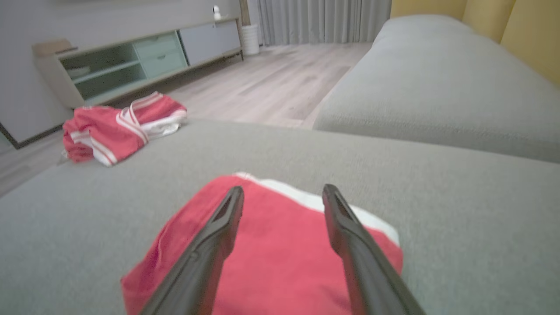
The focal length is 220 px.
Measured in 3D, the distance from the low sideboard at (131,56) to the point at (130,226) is 213.7cm.
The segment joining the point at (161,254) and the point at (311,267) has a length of 10.2cm.
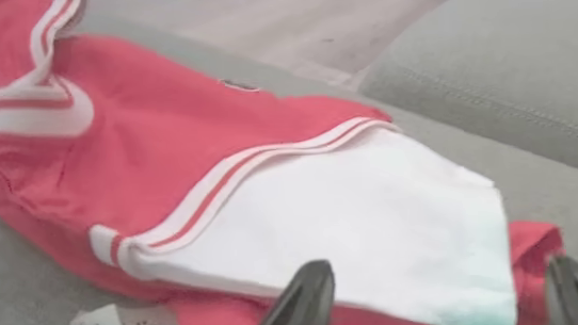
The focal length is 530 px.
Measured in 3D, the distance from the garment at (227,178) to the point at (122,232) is 4.1cm.
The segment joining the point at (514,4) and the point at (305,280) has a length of 62.7cm.
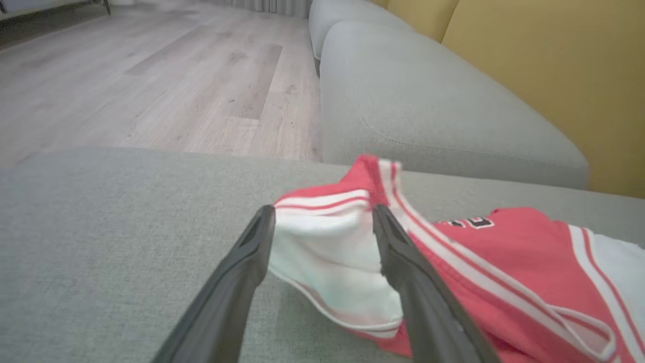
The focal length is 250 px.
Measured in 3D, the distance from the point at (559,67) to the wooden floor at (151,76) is 164.5cm.
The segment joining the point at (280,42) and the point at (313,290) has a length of 229.0cm.
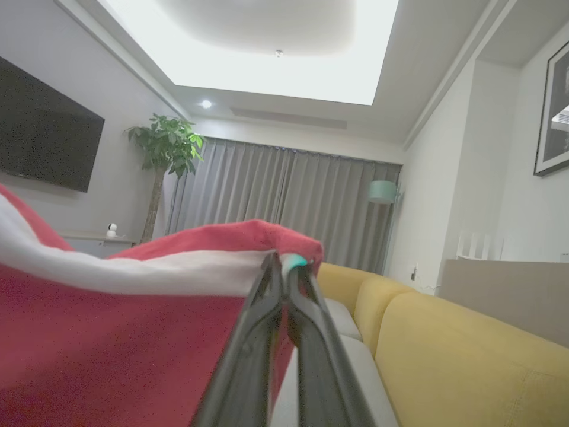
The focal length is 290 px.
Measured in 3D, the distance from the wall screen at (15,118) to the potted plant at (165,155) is 149.7cm.
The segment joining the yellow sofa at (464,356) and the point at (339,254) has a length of 314.3cm.
